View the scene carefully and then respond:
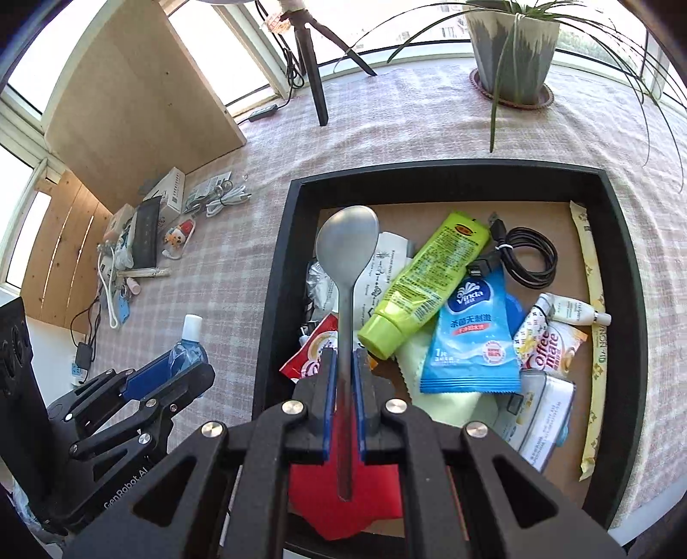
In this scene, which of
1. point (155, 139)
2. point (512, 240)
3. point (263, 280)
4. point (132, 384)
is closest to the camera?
point (132, 384)

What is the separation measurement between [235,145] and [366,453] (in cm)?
48.2

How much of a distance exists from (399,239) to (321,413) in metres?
0.173

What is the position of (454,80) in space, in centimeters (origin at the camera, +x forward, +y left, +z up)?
(28.9, -16.9, 31.8)

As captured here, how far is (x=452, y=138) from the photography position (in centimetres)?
25.8

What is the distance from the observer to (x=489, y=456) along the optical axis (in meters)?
0.053

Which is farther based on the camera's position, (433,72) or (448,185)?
(433,72)

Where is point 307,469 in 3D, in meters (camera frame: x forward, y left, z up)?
(0.166, 0.029, -0.139)

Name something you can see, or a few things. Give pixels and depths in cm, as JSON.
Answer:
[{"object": "blue wipe sachet", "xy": [470, 340], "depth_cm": 16.3}, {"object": "black tray", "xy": [275, 275], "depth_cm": 21.8}]

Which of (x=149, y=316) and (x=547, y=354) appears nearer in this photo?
(x=547, y=354)

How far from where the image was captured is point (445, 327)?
0.180m

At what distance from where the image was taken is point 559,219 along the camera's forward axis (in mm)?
188

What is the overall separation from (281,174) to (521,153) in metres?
0.304

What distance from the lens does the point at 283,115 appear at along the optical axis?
0.385 metres

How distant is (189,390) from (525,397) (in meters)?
0.215

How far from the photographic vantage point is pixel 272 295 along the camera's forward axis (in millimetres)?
212

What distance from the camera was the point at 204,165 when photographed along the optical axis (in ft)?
1.390

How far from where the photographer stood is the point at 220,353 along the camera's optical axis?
0.273m
